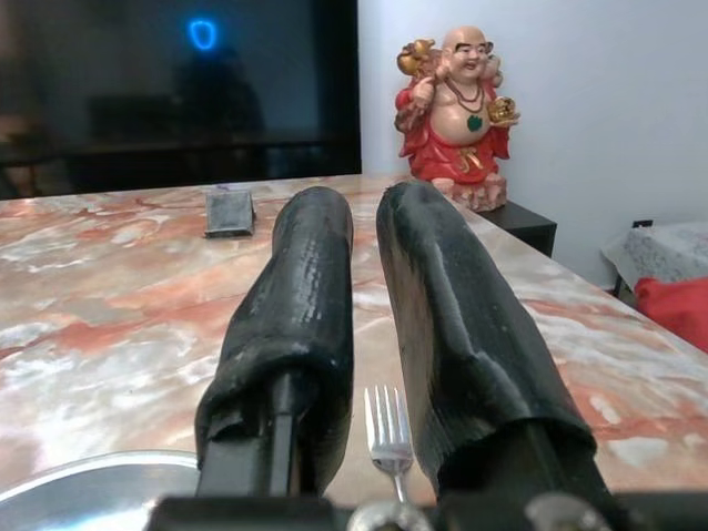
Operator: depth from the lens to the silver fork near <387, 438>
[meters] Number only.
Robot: 0.262
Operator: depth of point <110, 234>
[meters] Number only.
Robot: 0.608
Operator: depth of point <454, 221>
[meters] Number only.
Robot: 0.081
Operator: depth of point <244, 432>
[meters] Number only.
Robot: 0.067
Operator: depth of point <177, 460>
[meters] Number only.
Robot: 0.211
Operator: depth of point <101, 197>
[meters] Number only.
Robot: 0.796
